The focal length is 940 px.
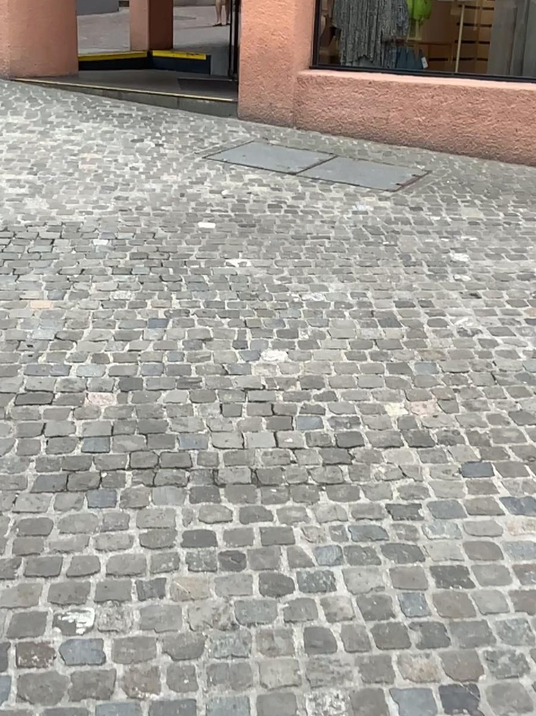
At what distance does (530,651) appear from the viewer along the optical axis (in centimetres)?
211

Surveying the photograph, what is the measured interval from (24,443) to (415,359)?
57.2 inches

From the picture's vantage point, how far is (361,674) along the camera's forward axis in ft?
6.69

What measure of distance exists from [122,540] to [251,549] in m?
0.34

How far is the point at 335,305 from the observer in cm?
397

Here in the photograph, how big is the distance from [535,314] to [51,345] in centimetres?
196

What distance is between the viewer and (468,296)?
4092mm

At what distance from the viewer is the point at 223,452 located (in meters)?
2.90

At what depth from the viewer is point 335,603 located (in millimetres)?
2257

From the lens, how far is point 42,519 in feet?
8.38

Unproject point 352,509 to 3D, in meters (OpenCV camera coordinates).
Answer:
(0.24, 0.42, 2.63)

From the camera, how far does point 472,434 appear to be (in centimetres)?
302

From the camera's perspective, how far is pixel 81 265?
14.1 feet

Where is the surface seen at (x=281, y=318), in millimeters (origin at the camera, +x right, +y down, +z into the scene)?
(57, -158, 3826)

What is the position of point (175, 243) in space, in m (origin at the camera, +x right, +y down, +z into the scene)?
(-0.45, -0.56, 4.62)
